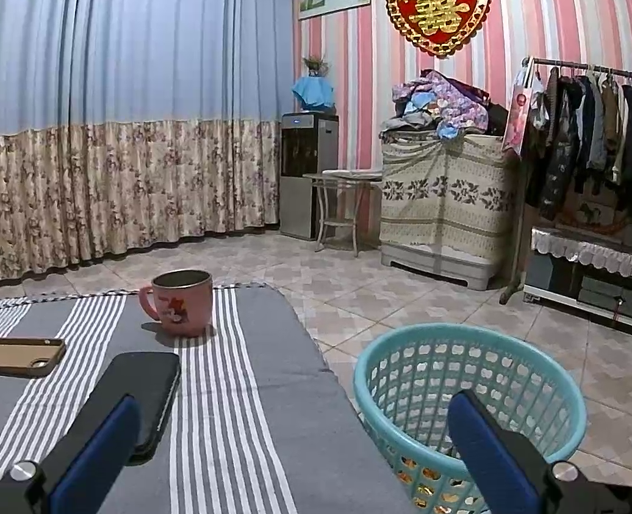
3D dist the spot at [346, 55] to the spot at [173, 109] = 1.4m.
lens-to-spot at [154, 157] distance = 2.4m.
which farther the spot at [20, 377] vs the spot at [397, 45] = The spot at [397, 45].
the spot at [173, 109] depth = 2.5m.
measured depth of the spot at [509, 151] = 1.7m.
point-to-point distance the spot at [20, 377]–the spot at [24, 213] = 2.1m.
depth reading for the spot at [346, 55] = 2.8m.
